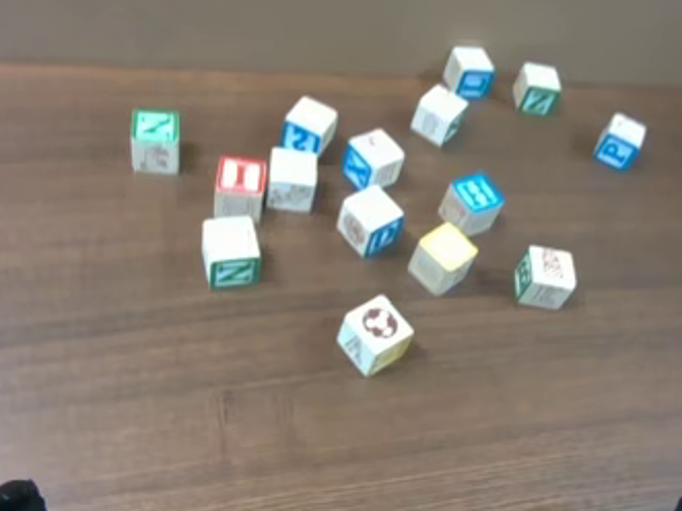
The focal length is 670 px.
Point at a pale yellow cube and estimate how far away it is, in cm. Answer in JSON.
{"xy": [439, 256], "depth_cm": 42.7}
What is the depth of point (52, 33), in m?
0.481
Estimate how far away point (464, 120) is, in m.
0.562
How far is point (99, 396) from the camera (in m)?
0.356
